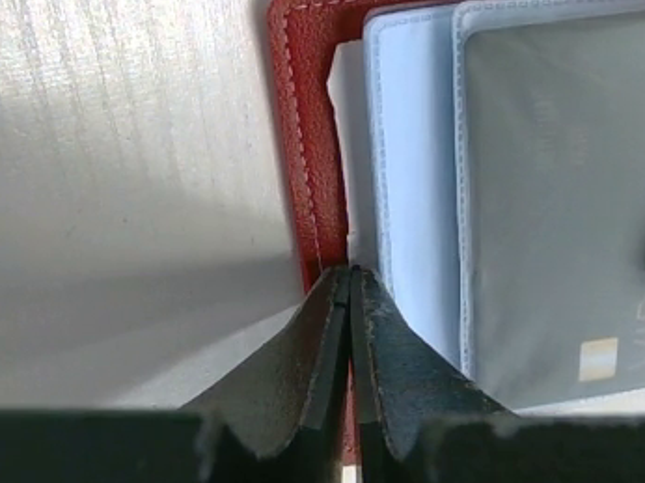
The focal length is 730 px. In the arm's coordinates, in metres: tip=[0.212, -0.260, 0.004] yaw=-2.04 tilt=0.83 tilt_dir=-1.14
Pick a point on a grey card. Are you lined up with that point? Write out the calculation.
Grey card: pixel (603, 122)
Spot straight below the gripper: (336, 277)
Gap right in the image ≈ 0.039 m
Gap up in the image ≈ 0.033 m
Image right, in the arm's axes = (cos(yaw), sin(yaw)) = (cos(-2.04), sin(-2.04)) = (-0.452, -0.892)
Image up, in the arm's axes = (-sin(yaw), cos(yaw)) = (0.892, -0.452)
Move = gap right · image right + gap up · image up = 0.039 · (-0.452, -0.892) + 0.033 · (0.892, -0.452) = (0.012, -0.050) m
Target = tip + move = (0.212, -0.260) + (0.012, -0.050) = (0.224, -0.310) m
Length of the move = √(0.012² + (-0.050)²) = 0.051 m
Lined up (within 0.02 m)? 0.051 ≥ 0.02, so no
